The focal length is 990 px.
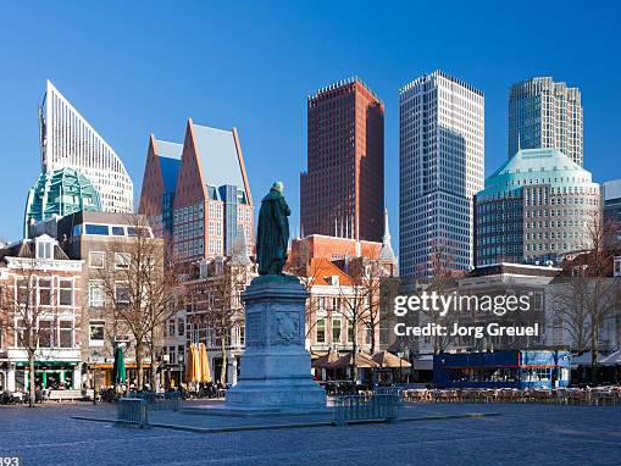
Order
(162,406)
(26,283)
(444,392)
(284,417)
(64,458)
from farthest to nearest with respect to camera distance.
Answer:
1. (26,283)
2. (444,392)
3. (162,406)
4. (284,417)
5. (64,458)

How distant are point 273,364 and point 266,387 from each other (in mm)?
773

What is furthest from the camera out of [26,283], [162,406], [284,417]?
[26,283]

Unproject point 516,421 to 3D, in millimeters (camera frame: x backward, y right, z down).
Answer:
(-31894, 6674, 6102)

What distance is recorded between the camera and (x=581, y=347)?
6436 centimetres

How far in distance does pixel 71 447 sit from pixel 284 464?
23.0 ft

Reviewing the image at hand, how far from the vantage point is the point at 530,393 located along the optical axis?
4825cm

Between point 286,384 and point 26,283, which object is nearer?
point 286,384

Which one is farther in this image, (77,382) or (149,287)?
(77,382)

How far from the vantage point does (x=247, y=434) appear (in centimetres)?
2567

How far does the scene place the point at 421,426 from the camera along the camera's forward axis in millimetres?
29368

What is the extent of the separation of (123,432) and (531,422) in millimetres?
12697

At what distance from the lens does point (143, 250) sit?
6149cm

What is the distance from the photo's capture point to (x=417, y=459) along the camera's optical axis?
20.0m

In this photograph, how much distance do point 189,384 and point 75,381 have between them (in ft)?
54.8

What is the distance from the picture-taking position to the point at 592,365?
59832 millimetres

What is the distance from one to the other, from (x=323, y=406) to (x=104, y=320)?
49200mm

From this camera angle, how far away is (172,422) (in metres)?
29.9

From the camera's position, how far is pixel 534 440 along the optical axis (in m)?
24.1

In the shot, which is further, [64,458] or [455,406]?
[455,406]

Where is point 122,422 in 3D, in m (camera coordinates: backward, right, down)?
(-31.43, -5.99, 6.05)

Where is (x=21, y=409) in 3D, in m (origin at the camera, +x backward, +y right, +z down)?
(-47.89, -14.04, 8.56)

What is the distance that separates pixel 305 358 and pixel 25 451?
11.7m
